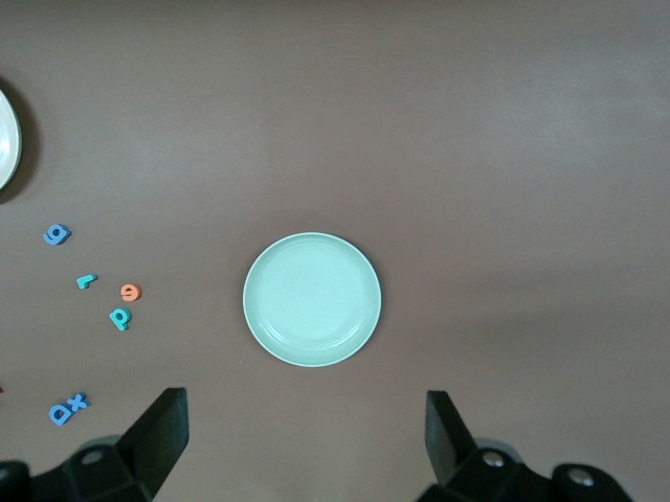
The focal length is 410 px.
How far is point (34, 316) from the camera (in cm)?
61.5
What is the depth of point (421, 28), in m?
0.554
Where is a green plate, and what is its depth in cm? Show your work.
Location: (312, 299)
Opposite edges: (242, 300), (381, 300)
Apparent span = 381 - 242 = 139 px
Physical span ≈ 20.0 cm
Depth = focal length * physical span / apparent span = 410 * 20.0 / 139 = 59.0 cm
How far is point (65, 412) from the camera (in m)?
0.630
